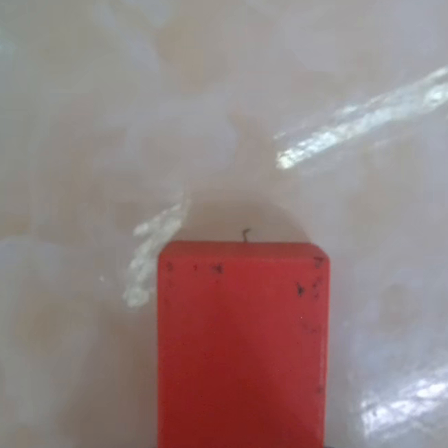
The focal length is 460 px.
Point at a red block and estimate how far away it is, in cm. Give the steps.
Location: (240, 295)
Edges: (158, 419), (324, 421)
Size in the image = √((324 − 158)² + (421 − 419)²) = 166 px
True size ≈ 2.8 cm
Distance = focal length × true size ÷ size in the image = 460 × 2.8 ÷ 166 = 7.8 cm
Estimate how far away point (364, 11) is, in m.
0.087
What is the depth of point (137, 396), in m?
0.096
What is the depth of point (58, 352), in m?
0.095
